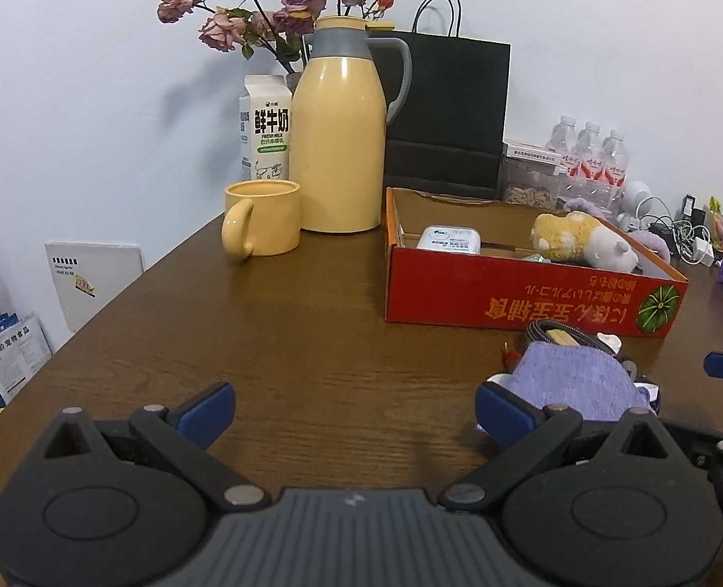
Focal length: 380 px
Question: Order point column 649, row 454 and point column 450, row 323 by distance to the camera: which is closest?
Answer: point column 649, row 454

Question: I want to know how far point column 649, row 454 is from point column 119, row 72. I need it in centimetres. Number only.
Answer: 102.9

Question: Say which is nearer to the lens: point column 323, row 128 or point column 119, row 72.
Answer: point column 323, row 128

Question: What depth would a depth sensor at the camera report for point column 312, row 342, in centimetres? Number only.
Answer: 29.2

Question: Camera-to-point column 165, row 2 range, in centimetres? Number only.
Answer: 41.8

Question: Where along the depth axis is point column 155, row 450, counting from the camera, in centimetres? Number only.
Answer: 7.0

Question: Find the distance between point column 165, row 2 and point column 312, row 342. I need it in centimetres. Number only.
Answer: 60.3

